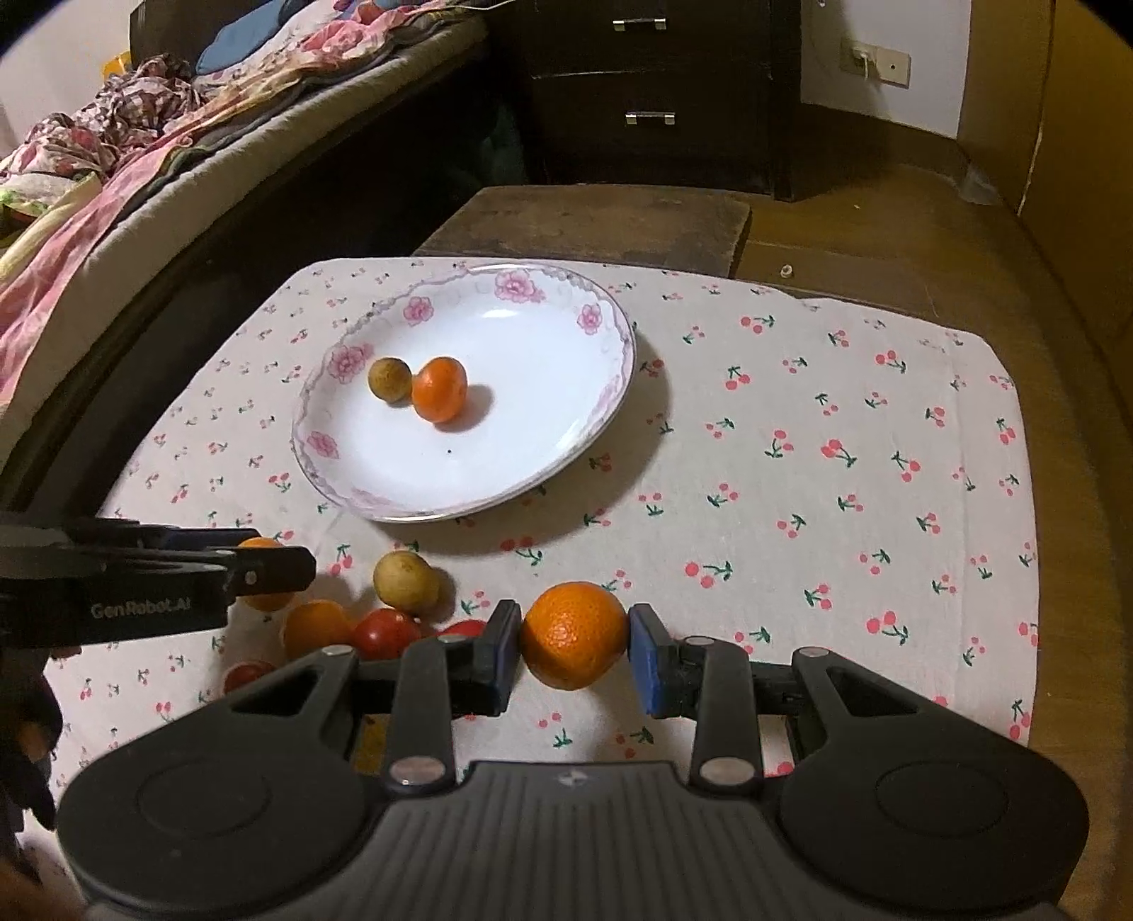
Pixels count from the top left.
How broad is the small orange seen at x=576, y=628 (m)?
0.030

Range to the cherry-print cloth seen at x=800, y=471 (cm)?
23.5

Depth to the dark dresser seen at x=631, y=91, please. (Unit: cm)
77.3

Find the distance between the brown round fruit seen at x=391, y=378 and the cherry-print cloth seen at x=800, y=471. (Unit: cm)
22.2

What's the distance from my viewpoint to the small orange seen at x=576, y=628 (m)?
0.133

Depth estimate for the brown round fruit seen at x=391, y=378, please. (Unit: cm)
28.2

